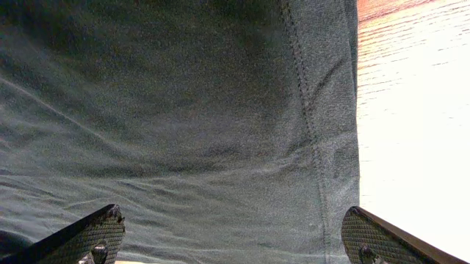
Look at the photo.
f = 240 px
Operator question: how far should I jog the arm left/right and up/down to center on the hem @ (323,147)? Write numbers in words.
Answer: Two inches right / zero inches up.
What forward distance along the tool axis separates the fingertips from the hem @ (323,147)? Write numbers in words.
Answer: Two inches.
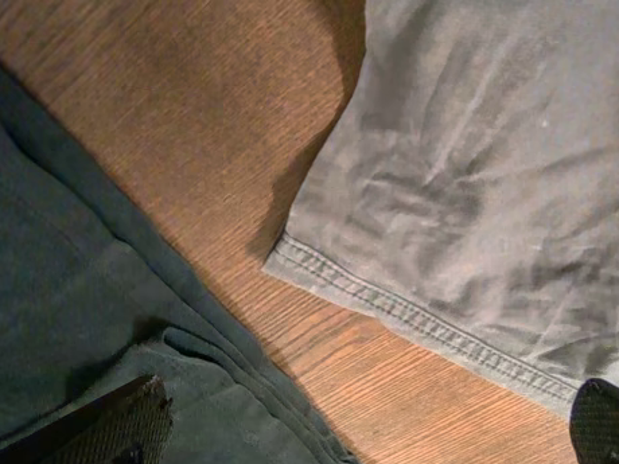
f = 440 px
What forward distance along the tool axis separates the fingertips from the grey garment @ (551,175)? Write numbers in words.
Answer: Three inches.
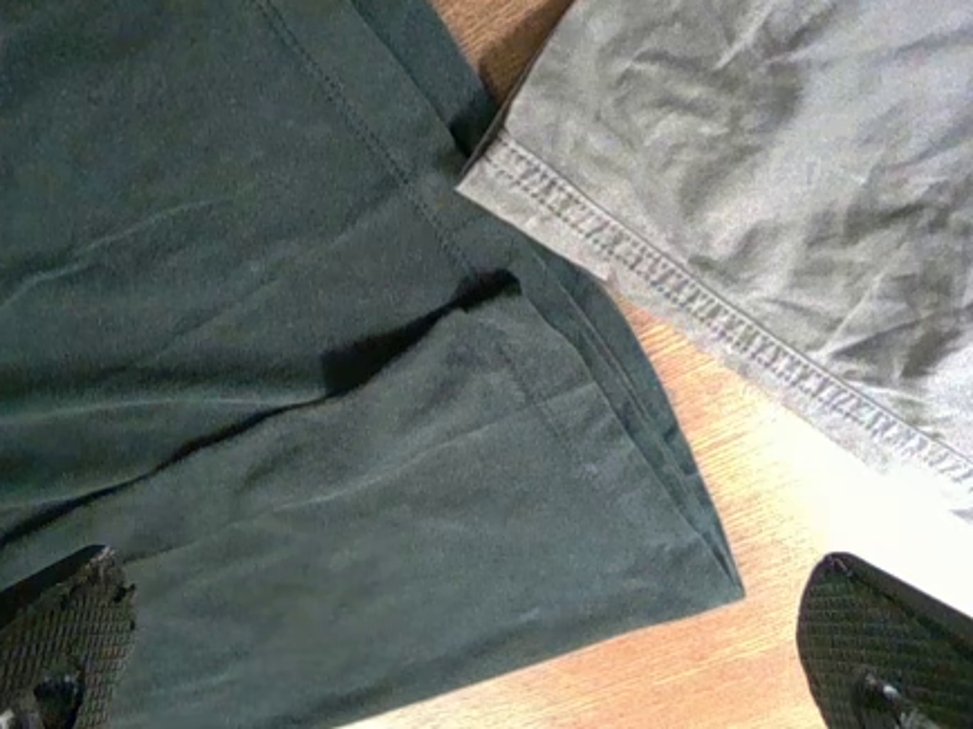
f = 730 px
What forward distance along the tool axis separates the fingertips from the grey cloth @ (875,191)? Write numbers in words.
Answer: Five inches.
